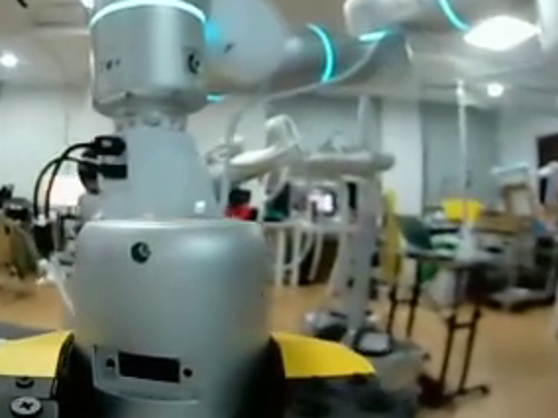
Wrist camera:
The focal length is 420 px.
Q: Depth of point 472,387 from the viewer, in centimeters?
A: roughly 193.9 cm
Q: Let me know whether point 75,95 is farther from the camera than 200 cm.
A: yes
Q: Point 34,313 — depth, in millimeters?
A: roughly 2801 mm
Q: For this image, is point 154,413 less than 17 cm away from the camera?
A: yes
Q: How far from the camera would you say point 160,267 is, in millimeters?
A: roughly 79 mm
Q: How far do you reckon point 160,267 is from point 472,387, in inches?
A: roughly 93.3 in
